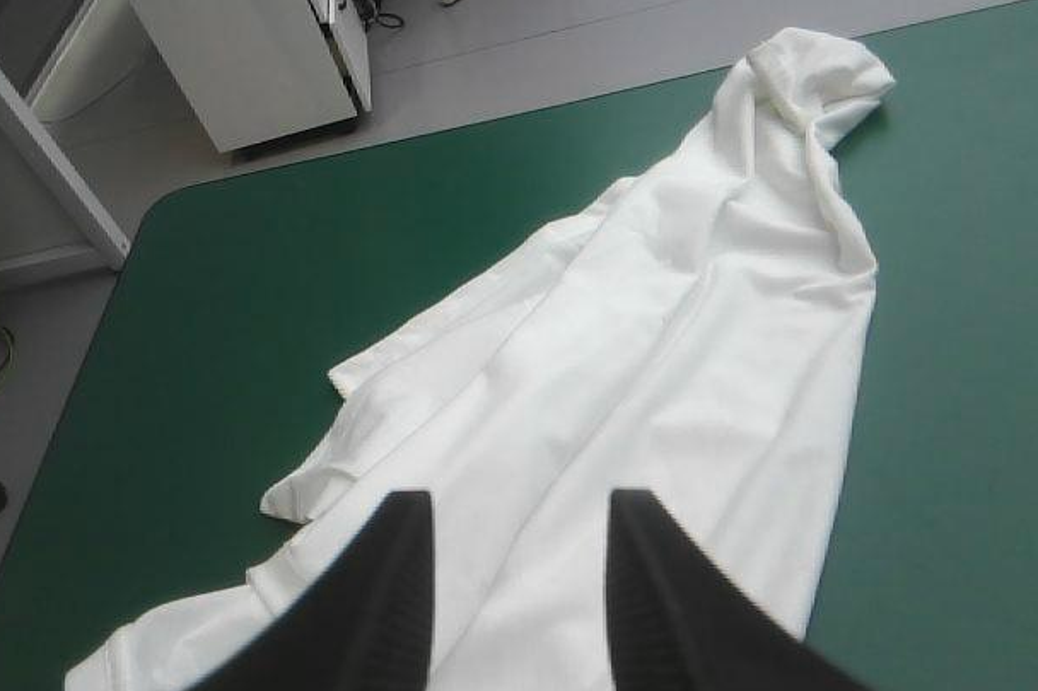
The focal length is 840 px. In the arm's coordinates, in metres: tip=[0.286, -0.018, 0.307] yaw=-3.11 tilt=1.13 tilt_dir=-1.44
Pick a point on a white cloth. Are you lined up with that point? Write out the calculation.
White cloth: pixel (666, 343)
Spot straight below the gripper: below the picture
Gap right in the picture ≈ 0.031 m
Gap up in the picture ≈ 0.230 m
Picture right, in the arm's axes = (cos(yaw), sin(yaw)) = (cos(-3.11), sin(-3.11)) = (-1.000, -0.032)
Picture up, in the arm's axes = (-sin(yaw), cos(yaw)) = (0.032, -1.000)
Move = gap right × picture right + gap up × picture up = 0.031 × (-1.000, -0.032) + 0.230 × (0.032, -1.000) = (-0.024, -0.231) m
New position = tip + move = (0.286, -0.018) + (-0.024, -0.231) = (0.262, -0.249) m
Length of the move = √((-0.024)² + (-0.231)²) = 0.232 m
Lined up (within 0.02 m)? 0.232 ≥ 0.02, so no
